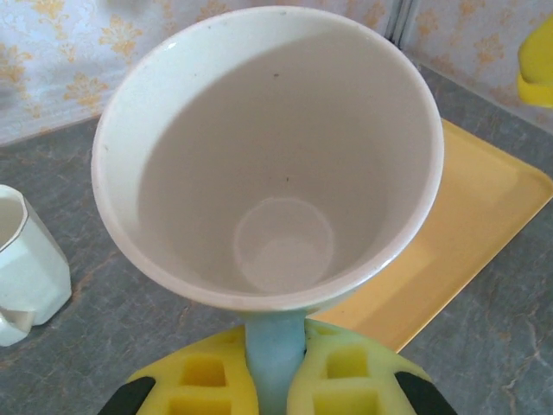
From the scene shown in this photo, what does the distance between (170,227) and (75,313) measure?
0.269m

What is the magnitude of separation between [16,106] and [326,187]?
497mm

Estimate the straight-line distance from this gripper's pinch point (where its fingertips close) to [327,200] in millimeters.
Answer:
61

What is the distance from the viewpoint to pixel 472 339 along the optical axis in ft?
0.991

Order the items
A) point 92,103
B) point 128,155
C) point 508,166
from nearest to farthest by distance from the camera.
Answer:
point 128,155
point 508,166
point 92,103

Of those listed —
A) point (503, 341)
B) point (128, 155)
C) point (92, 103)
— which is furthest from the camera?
point (92, 103)

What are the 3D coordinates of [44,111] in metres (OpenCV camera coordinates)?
(-0.319, -0.135, 0.471)

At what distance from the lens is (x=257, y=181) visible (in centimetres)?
14.0

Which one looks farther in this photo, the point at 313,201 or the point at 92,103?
the point at 92,103

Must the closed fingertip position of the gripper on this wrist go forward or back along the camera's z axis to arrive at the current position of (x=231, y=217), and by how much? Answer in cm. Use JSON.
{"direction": "forward", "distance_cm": 4.7}

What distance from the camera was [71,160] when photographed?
0.443 meters

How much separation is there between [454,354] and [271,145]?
0.896ft

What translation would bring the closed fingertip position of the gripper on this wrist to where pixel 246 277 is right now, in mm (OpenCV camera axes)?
(-11, -7, 42)

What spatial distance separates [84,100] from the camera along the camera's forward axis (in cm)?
49.1

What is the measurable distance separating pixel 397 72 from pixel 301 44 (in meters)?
0.030

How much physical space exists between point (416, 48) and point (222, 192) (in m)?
0.764

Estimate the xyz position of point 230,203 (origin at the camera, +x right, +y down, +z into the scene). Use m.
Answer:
(-0.017, -0.002, 0.138)

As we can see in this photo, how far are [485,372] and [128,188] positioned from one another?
326mm

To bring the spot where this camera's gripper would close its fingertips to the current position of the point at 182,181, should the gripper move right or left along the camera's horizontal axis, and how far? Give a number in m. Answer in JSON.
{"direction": "left", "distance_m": 0.031}

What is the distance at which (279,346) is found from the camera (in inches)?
2.81

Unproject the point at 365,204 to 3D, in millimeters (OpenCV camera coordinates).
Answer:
(31, -1, 115)

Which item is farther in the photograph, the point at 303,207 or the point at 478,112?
the point at 478,112

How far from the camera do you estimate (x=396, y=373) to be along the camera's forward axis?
0.207 ft

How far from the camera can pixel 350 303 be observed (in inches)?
12.56

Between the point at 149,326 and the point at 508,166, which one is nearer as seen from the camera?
the point at 149,326

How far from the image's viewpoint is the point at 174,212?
11.0cm

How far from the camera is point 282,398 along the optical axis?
0.218 ft
